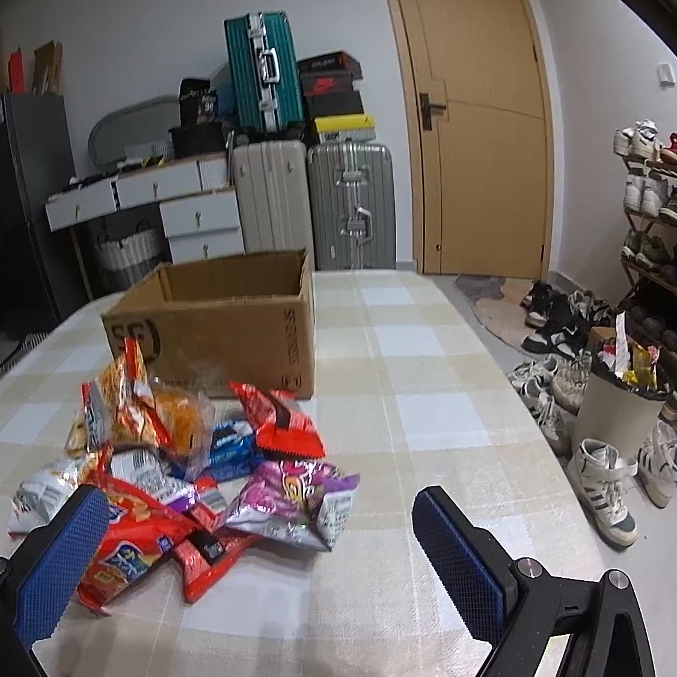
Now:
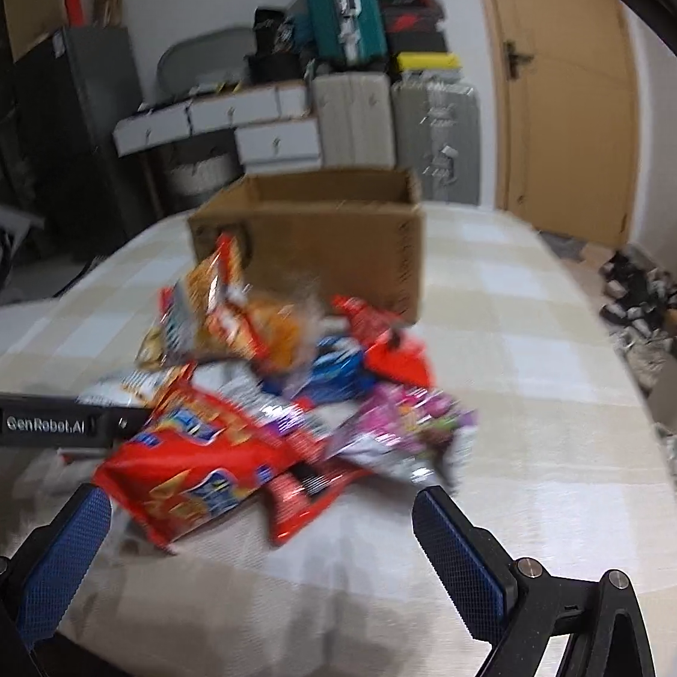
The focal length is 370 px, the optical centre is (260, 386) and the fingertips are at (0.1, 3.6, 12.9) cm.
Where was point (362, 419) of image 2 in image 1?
[247, 493]
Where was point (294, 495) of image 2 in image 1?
[194, 561]
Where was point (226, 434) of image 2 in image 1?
[130, 514]
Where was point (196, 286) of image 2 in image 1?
[107, 386]
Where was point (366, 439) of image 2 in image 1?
[247, 511]
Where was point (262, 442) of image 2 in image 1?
[165, 517]
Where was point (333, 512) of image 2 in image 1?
[236, 572]
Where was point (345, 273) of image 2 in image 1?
[242, 359]
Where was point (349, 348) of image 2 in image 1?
[244, 430]
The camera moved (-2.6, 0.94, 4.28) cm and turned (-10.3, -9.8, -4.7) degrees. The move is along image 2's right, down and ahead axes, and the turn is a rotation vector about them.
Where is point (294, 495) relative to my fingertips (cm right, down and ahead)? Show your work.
In image 1: (194, 561)
Lens distortion: too large to triangulate
Depth by eye ≈ 19.0 cm
Right of the camera ≈ 1.8 cm
Down from the camera ≈ 5.8 cm
From the fingertips = (right, down, depth) - fingertips = (1.8, 5.8, 19.0) - (0.1, 3.6, 12.9) = (1.7, 2.2, 6.1) cm
Between the fingers? no
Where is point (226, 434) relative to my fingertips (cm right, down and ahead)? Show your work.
In image 1: (130, 514)
Lens distortion: too large to triangulate
Depth by eye ≈ 17.6 cm
Right of the camera = (x - centre x) × depth / focal length = (226 - 260) × 17.6 / 370 = -1.6 cm
Down from the camera = (y - centre y) × depth / focal length = (434 - 386) × 17.6 / 370 = 2.3 cm
From the fingertips = (right, down, depth) - fingertips = (-1.6, 2.3, 17.6) - (0.1, 3.6, 12.9) = (-1.7, -1.3, 4.7) cm
Between the fingers? no
